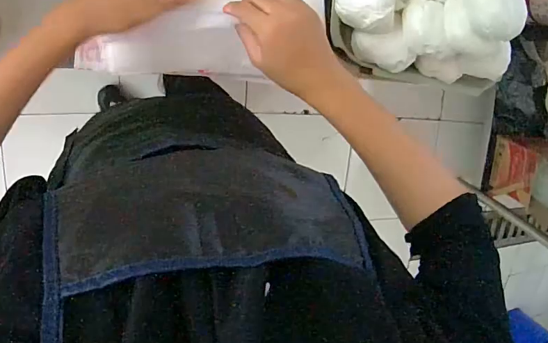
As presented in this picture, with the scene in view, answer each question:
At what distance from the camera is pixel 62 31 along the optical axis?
0.32 meters

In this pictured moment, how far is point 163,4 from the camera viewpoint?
37.7 cm

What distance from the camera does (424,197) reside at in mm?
429

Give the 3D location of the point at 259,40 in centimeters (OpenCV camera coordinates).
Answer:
(-1.0, -11.8, 37.9)

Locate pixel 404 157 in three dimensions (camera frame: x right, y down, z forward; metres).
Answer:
(0.134, -0.013, 0.422)

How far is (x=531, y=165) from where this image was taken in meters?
1.37

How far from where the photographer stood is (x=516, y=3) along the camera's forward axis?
39.9cm

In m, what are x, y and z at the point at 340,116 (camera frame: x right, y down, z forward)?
(0.065, -0.052, 0.411)

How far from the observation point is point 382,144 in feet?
1.37

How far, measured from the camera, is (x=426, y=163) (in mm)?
431

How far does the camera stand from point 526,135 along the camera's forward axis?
4.798 feet

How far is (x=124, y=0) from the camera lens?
34.2 centimetres
